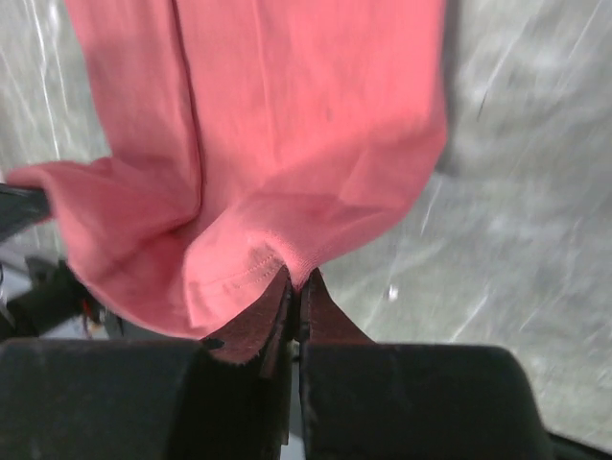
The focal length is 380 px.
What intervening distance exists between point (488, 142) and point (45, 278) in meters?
0.573

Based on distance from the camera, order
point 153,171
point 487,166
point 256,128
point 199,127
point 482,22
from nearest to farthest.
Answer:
1. point 482,22
2. point 487,166
3. point 256,128
4. point 199,127
5. point 153,171

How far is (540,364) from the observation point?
0.210 metres

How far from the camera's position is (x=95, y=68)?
0.938ft

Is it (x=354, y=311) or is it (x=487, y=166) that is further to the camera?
(x=354, y=311)

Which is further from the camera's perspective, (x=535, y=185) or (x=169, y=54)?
(x=169, y=54)

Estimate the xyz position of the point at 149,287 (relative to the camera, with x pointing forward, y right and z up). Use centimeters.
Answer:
(25.8, -10.7, -3.9)

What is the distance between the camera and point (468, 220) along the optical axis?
19.7 centimetres

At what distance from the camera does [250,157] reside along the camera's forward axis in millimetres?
250

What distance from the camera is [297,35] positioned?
0.654 ft

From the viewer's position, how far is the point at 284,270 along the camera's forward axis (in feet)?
0.447

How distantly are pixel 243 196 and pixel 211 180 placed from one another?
3.2cm

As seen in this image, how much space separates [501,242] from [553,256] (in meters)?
0.025

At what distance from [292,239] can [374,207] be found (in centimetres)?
6.7

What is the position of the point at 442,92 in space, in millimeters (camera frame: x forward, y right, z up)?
(176, 65, 65)

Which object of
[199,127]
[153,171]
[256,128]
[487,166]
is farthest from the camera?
[153,171]

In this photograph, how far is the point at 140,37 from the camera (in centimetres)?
25.3

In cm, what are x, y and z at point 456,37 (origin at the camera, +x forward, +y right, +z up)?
(16.6, 6.7, 8.6)

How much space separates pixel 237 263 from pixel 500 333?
15.6 centimetres

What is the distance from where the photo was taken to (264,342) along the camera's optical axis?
7.5 cm

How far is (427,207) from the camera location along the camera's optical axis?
20.6 cm

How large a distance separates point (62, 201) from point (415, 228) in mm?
215

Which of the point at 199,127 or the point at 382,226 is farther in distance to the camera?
the point at 199,127
